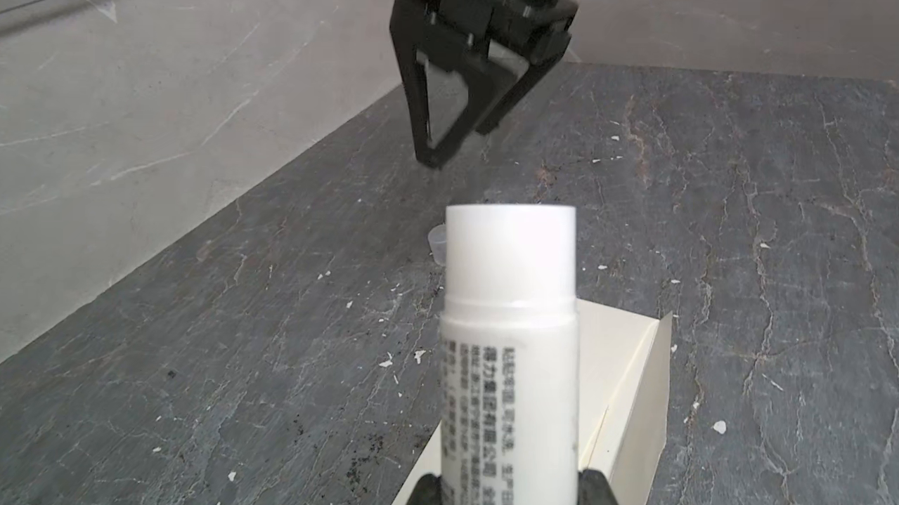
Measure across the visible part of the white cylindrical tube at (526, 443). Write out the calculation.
Physical size ≈ 2.3 cm
Opposite edges: (441, 443), (578, 443)
Apparent size = 578 − 441 = 137 px
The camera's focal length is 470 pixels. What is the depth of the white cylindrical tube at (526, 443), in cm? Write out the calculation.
Distance = focal length × physical size / apparent size = 470 × 2.3 / 137 = 7.9 cm
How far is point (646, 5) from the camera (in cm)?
66.2
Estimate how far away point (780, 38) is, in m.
0.60
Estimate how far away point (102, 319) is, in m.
0.43
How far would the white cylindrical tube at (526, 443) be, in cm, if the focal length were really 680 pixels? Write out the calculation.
Distance = focal length × physical size / apparent size = 680 × 2.3 / 137 = 11.4 cm
